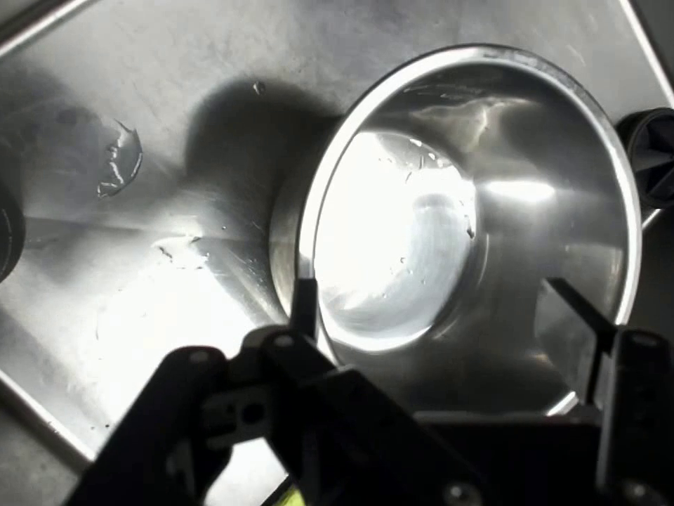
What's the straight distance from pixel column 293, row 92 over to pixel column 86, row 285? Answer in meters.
0.176 meters.
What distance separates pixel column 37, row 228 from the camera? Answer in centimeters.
29.2 centimeters.
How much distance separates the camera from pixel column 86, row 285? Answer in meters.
0.305 meters.
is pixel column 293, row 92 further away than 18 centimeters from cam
Yes.
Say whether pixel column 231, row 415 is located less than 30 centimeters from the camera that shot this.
Yes.
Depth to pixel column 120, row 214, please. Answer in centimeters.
30.7 centimeters.
